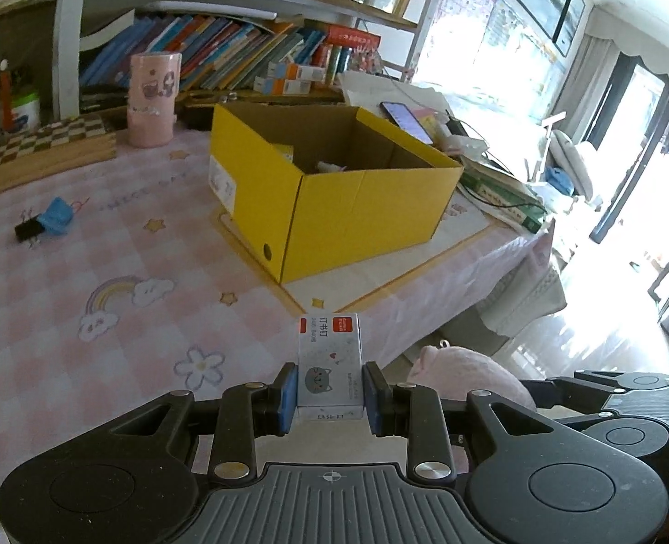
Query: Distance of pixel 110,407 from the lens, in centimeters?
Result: 19cm
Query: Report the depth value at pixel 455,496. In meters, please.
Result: 0.05m
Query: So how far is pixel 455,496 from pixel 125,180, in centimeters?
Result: 51cm
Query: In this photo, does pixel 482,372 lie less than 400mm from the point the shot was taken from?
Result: yes
